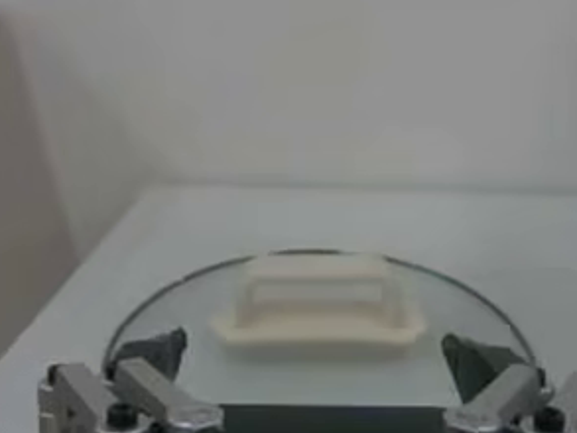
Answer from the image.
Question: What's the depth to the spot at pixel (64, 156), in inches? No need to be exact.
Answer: 30 in

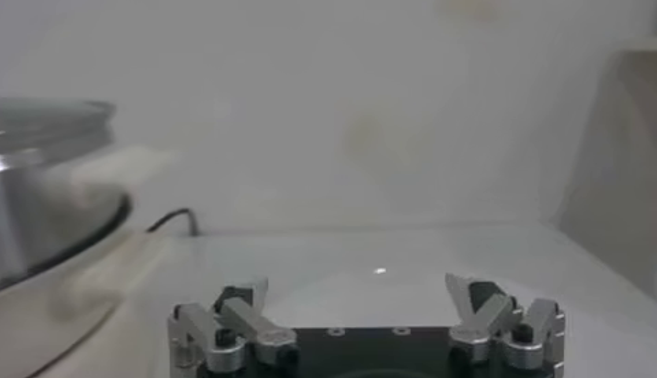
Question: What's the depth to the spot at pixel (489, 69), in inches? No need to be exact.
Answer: 25 in

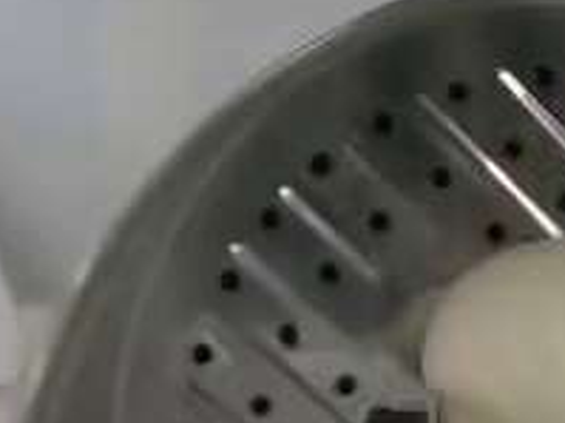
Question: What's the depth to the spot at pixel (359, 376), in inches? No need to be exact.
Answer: 12 in

